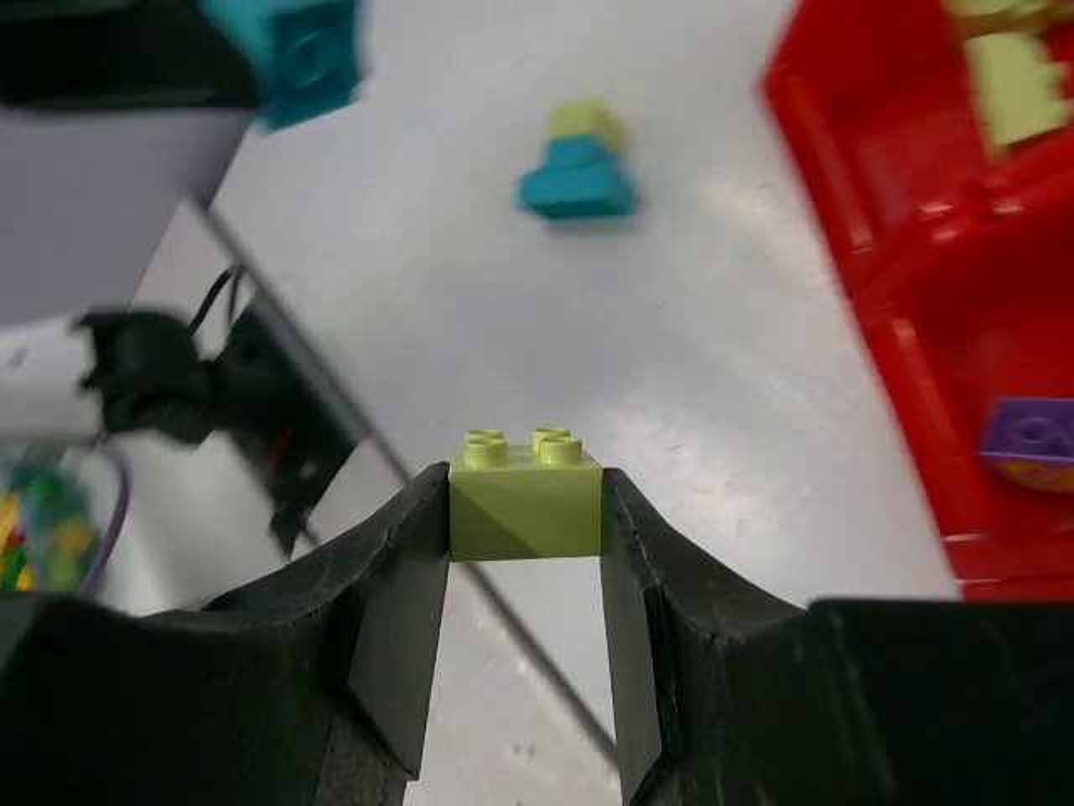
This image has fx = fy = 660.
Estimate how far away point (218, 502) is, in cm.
60.8
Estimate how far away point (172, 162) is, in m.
0.671
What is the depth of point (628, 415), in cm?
37.4
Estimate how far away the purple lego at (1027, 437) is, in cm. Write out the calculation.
Real size ≈ 3.4 cm
Edges: (1027, 398), (1027, 486)
Apparent size = 486 − 398 = 88 px
Distance = focal length × real size / apparent size = 660 × 3.4 / 88 = 25.5 cm
